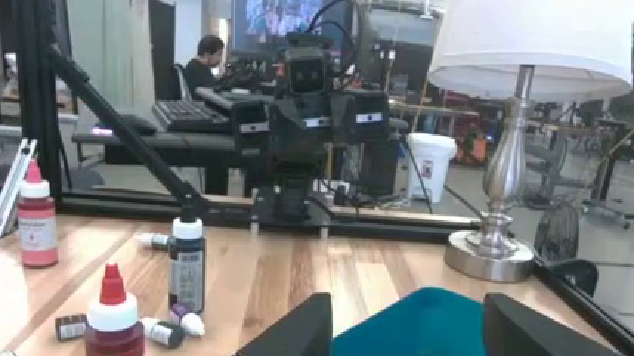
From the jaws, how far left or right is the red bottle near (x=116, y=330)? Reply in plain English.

161 millimeters to the left or so.

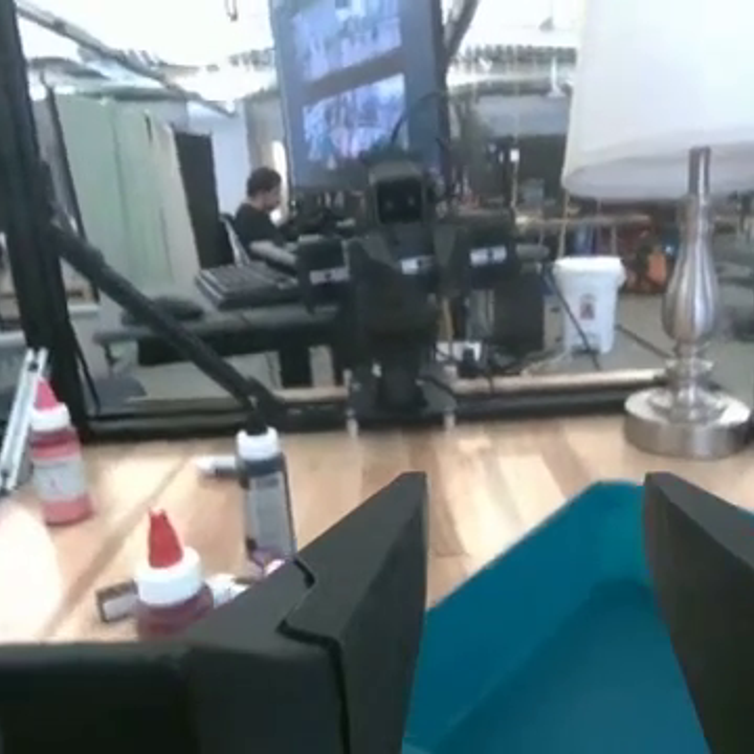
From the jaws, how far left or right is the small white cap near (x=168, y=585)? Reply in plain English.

144 millimeters to the left or so.

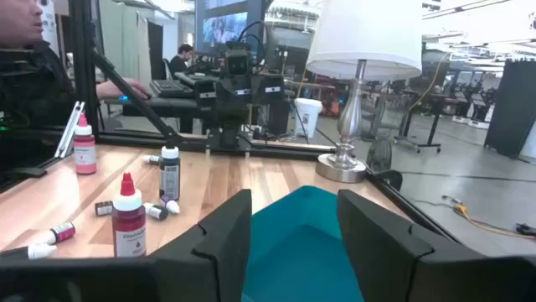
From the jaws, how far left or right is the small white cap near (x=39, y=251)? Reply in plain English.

275 millimeters to the left or so.

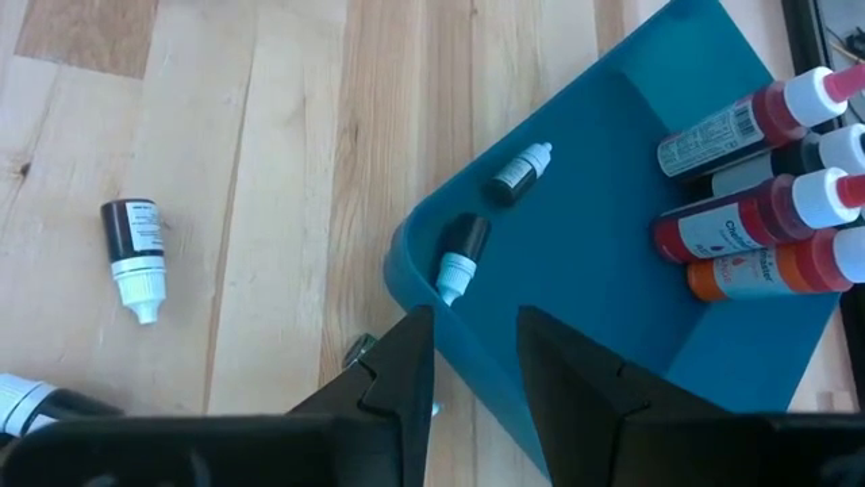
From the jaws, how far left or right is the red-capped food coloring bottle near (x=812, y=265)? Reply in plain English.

182 millimeters to the right or so.

